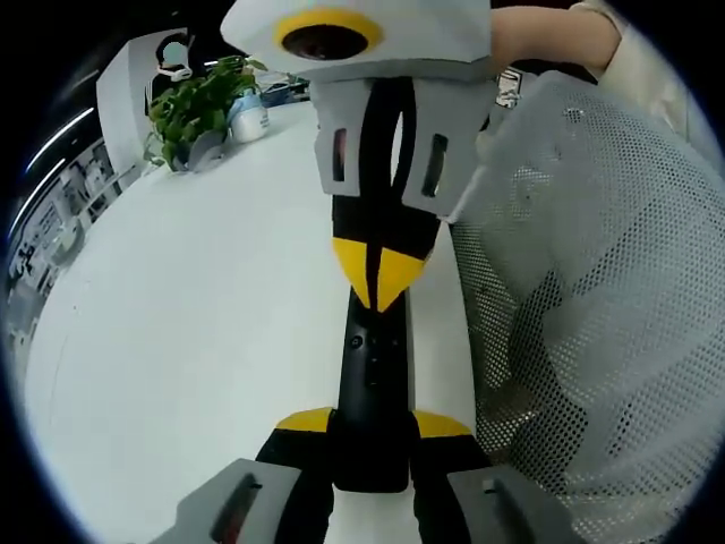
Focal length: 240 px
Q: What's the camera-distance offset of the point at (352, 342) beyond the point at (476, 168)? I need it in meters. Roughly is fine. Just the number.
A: 0.06
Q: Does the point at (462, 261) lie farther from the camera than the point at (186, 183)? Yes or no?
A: No.
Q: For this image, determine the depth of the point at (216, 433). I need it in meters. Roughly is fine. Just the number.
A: 0.11
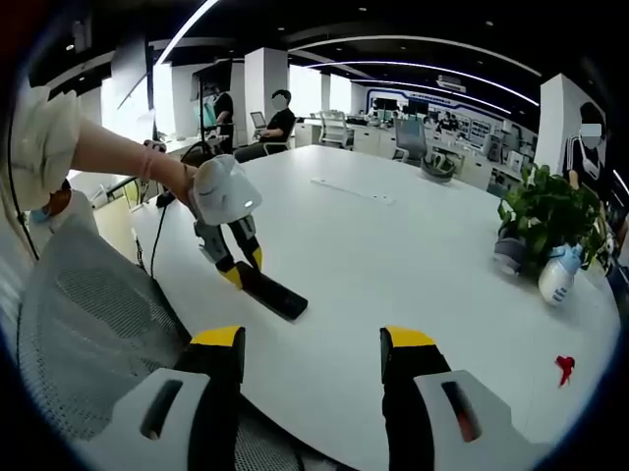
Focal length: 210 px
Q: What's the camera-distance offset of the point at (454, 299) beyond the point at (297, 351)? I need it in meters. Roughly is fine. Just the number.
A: 0.05
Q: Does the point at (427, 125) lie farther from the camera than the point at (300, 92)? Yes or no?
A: No.
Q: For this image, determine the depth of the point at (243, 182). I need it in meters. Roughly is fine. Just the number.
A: 0.22
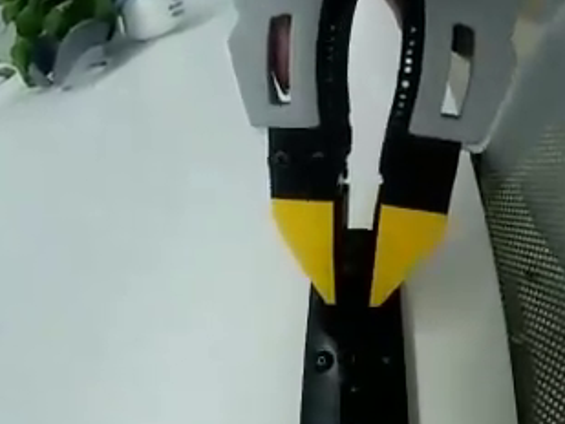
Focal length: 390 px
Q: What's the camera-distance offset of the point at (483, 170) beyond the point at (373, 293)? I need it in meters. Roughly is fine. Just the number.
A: 0.09
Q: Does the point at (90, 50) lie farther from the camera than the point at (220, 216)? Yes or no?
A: Yes.
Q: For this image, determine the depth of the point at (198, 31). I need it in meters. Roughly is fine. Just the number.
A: 0.58
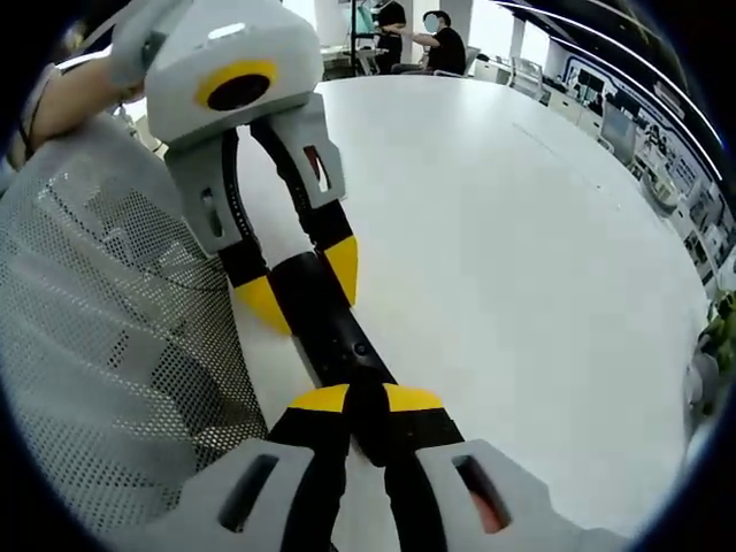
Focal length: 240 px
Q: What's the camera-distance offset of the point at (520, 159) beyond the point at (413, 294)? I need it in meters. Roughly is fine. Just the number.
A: 0.12
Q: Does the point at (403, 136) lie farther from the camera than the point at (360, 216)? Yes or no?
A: Yes.
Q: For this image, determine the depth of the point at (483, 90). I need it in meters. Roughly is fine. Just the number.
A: 0.57
